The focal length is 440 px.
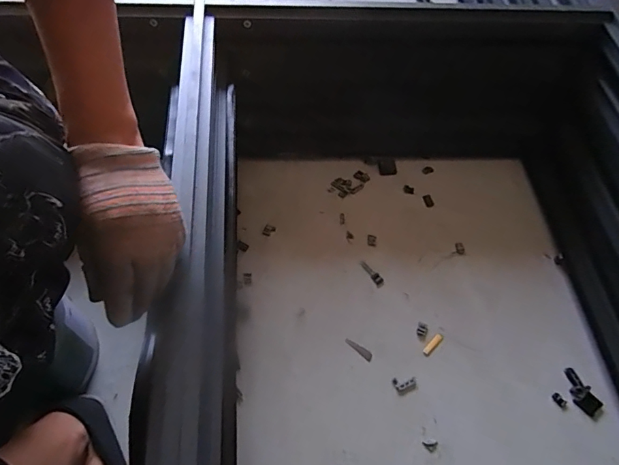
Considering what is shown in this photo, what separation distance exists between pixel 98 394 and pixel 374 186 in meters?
0.502

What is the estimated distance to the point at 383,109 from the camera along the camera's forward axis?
70.7cm

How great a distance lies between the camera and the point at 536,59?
63.6 centimetres

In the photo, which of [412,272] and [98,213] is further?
[412,272]

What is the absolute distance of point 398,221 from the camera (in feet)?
2.303

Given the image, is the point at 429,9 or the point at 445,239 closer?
the point at 429,9

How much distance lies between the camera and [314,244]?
0.667 meters

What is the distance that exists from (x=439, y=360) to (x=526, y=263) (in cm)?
22.2

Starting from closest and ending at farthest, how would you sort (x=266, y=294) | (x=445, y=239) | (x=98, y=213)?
1. (x=98, y=213)
2. (x=266, y=294)
3. (x=445, y=239)

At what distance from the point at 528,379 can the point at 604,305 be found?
0.522ft

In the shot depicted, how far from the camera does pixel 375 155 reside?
754 millimetres

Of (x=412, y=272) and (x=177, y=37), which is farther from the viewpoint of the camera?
(x=412, y=272)

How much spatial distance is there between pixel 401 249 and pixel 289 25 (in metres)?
0.357

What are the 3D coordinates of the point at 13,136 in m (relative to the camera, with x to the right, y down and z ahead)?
(-0.176, -0.057, 0.252)

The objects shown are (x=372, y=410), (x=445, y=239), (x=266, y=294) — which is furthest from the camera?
(x=445, y=239)

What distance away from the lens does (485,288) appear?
2.179 feet

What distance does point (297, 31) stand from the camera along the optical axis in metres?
0.590

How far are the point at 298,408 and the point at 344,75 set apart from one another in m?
0.472

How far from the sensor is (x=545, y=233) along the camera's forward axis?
0.730 meters

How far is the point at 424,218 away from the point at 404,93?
0.652 ft

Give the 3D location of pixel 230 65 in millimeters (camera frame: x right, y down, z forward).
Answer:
(-116, -245, 635)

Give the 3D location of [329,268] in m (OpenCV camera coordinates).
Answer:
(0.029, 0.054, 0.651)

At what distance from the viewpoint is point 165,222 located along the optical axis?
32.7cm
